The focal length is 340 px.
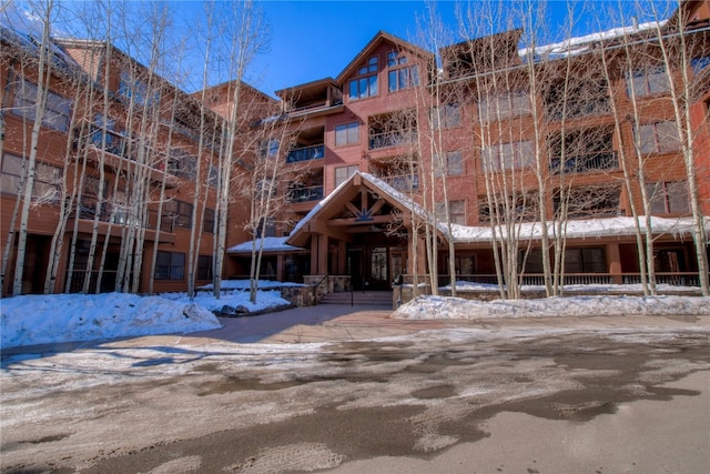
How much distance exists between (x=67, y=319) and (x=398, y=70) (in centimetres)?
2092

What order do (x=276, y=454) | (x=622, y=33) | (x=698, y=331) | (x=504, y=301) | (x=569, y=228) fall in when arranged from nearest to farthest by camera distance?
(x=276, y=454) → (x=698, y=331) → (x=504, y=301) → (x=622, y=33) → (x=569, y=228)

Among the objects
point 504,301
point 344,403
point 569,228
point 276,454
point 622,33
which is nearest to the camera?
point 276,454

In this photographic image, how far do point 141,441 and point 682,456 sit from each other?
13.4ft

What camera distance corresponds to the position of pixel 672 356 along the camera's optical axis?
16.8 feet

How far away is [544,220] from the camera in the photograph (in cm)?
1163

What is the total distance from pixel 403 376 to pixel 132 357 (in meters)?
5.01

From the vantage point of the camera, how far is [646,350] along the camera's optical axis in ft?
18.3

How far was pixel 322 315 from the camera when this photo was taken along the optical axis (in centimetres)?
1189

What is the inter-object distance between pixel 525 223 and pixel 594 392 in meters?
15.1

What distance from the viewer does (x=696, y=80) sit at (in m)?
11.6

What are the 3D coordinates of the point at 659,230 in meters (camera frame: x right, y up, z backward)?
(12.69, 0.28, -14.23)

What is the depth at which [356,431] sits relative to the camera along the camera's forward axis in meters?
2.91

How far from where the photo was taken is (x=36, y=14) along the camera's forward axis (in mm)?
9727

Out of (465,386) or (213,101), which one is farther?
(213,101)

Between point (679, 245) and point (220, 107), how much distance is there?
23040 millimetres

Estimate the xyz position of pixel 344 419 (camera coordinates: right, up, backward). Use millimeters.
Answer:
(-98, -1694, -3178)

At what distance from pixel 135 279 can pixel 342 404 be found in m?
11.8

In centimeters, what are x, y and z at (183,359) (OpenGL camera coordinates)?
(-303, -216, -604)

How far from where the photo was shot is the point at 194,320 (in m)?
9.78

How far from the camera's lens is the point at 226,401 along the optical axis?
3.80 meters

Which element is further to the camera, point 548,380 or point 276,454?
point 548,380

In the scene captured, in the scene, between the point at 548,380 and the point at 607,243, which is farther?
the point at 607,243
